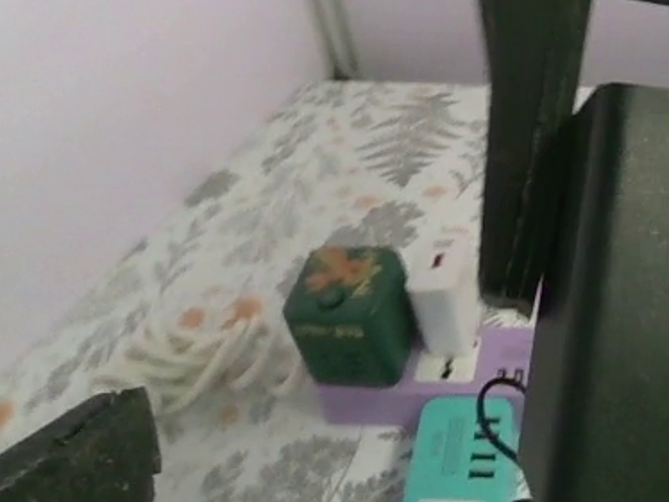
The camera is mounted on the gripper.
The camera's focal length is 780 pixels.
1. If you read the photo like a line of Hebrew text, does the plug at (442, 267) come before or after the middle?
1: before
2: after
1
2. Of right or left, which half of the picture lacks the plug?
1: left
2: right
1
